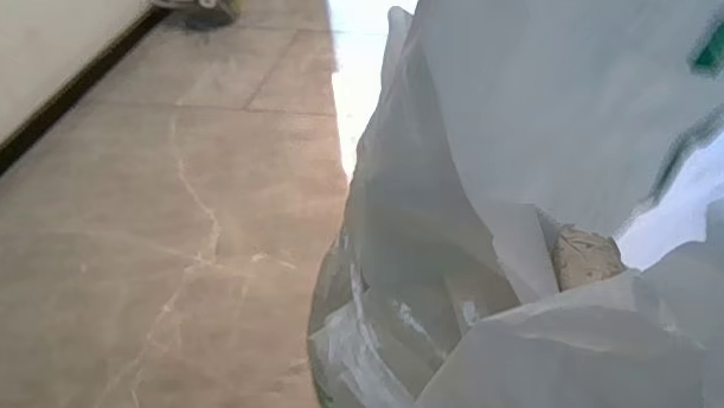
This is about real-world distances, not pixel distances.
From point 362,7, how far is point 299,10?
165 millimetres

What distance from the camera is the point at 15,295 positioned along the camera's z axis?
1270 mm

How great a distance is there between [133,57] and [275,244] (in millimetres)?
851

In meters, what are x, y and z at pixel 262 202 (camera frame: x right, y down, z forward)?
(-0.173, 0.000, 1.428)

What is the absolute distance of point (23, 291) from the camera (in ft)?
4.198

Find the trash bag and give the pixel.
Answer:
(550, 340)

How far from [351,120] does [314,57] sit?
1.012 ft

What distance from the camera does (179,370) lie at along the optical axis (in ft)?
3.620

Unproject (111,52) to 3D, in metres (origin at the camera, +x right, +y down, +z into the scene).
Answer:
(-0.564, -0.340, 1.923)

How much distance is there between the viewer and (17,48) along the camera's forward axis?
5.312ft

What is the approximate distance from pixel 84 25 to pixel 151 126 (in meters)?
0.314

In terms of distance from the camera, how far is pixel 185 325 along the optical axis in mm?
1177

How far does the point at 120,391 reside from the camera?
1080 mm

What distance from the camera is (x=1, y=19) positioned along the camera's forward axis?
1583mm

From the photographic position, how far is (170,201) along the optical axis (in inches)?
57.09
